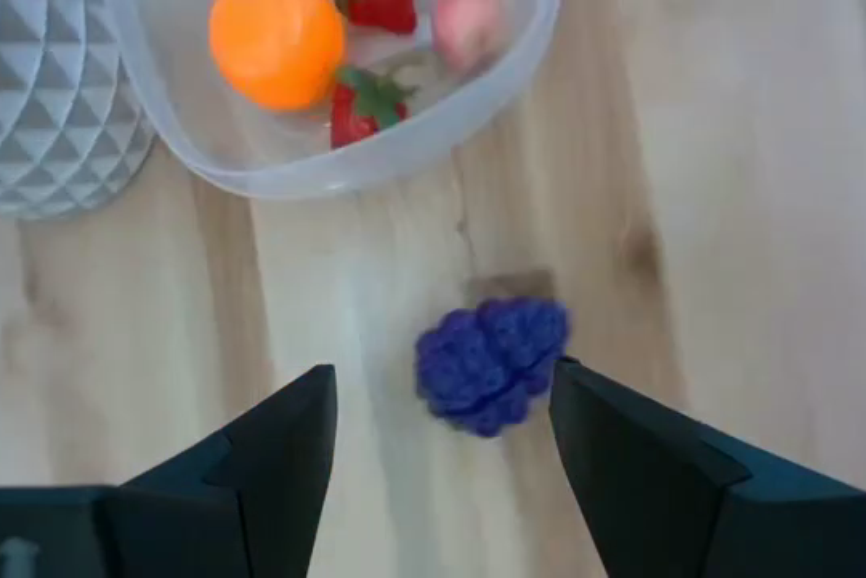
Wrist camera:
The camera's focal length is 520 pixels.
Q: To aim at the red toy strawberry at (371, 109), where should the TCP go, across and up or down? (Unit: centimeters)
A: left 2cm; up 5cm
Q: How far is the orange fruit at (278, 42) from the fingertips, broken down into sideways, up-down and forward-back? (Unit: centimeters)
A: left 5cm; up 8cm; forward 12cm
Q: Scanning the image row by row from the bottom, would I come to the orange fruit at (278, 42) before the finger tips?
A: no
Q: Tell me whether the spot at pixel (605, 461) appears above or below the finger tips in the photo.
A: below
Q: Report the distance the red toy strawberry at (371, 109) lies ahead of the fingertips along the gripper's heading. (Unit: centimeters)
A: 12cm
